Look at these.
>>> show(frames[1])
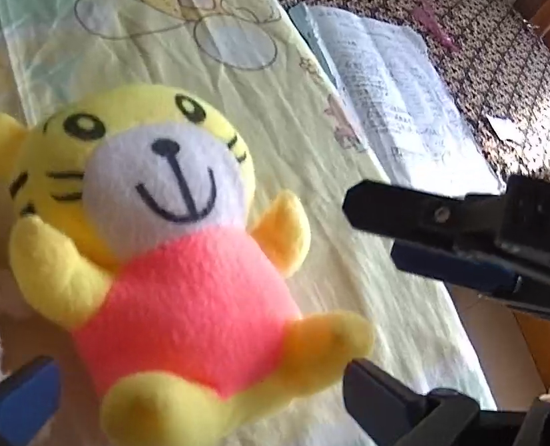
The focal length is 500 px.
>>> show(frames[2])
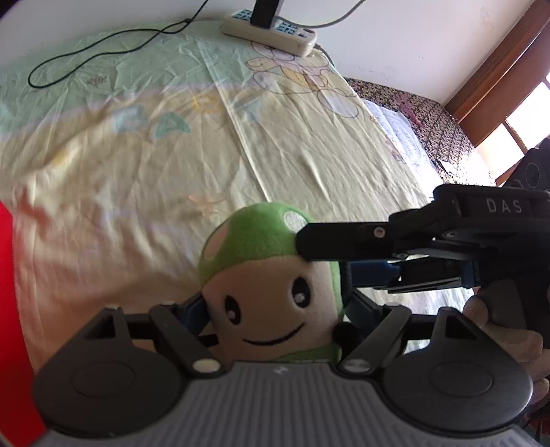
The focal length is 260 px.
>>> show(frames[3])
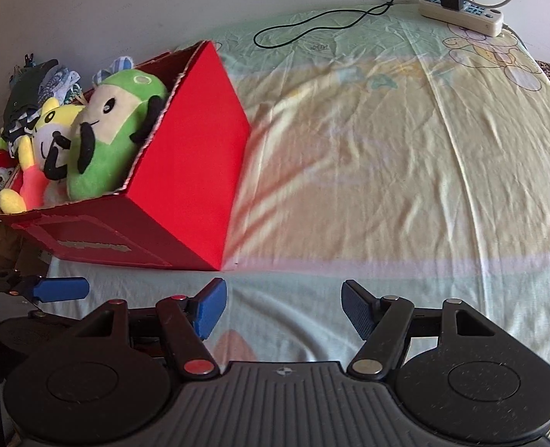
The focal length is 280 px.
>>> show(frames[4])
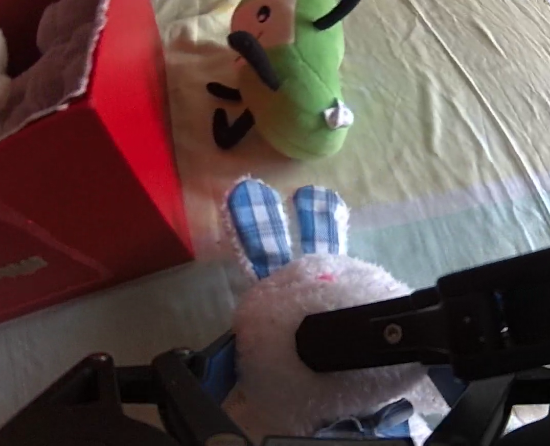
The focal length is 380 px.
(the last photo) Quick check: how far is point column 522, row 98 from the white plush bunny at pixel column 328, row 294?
That's roughly 262 mm.
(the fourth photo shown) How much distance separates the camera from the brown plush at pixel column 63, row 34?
177 mm, roughly.
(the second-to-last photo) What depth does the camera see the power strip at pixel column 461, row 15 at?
326 mm, roughly.
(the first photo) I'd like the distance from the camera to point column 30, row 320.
I'd say 215 mm.
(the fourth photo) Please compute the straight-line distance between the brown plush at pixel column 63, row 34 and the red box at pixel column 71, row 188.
About 122 mm apart.
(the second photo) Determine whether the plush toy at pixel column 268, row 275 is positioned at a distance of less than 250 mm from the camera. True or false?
true
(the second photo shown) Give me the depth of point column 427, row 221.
Maybe 88 mm.
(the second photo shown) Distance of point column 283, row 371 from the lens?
Point column 283, row 371 sits about 58 mm away.
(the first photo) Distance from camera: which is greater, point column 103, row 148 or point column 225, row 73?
point column 225, row 73
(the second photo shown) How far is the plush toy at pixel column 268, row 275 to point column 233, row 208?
Straight line: 109 mm.
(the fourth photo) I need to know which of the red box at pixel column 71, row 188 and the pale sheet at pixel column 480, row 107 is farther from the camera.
It would be the pale sheet.
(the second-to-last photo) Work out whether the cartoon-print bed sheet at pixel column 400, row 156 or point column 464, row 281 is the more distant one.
That's the cartoon-print bed sheet at pixel column 400, row 156.
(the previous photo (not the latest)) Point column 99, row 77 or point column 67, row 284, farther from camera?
point column 99, row 77
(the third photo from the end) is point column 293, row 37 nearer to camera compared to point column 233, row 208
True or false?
false
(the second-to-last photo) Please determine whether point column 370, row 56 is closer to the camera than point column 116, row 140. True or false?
false
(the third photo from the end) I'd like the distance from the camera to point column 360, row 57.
I'd say 600 mm.
